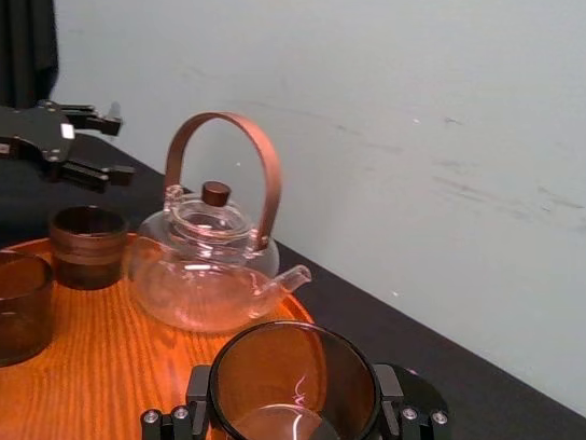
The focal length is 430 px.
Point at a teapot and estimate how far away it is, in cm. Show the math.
Location: (204, 266)
Edges: (178, 131), (233, 328)
Size in pixels = √((233 - 178)² + (328 - 131)²) = 205 px
True size ≈ 18.7 cm
Depth = focal length · true size / size in pixels = 430 · 18.7 / 205 = 39.2 cm
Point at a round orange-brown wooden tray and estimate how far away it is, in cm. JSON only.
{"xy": [43, 429], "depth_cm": 26.8}
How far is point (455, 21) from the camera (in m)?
0.426
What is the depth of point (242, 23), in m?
0.597
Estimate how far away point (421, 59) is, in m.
0.453
